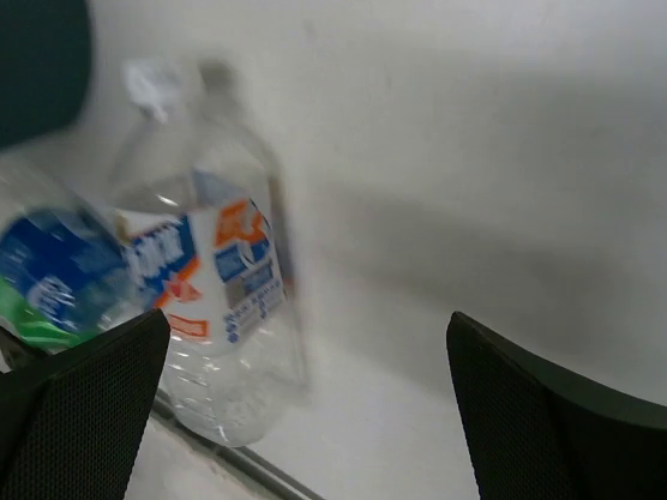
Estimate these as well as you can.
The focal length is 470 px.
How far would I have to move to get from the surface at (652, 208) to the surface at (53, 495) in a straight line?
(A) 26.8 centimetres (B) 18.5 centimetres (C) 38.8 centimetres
B
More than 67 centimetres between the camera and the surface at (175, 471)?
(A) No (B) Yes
A
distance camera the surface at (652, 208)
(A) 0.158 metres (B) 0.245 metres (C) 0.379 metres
A
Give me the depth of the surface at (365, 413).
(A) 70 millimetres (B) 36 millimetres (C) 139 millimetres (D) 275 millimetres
D
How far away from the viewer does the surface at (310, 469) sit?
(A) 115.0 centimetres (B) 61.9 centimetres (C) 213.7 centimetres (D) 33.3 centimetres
D
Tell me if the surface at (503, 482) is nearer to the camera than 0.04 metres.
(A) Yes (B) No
B
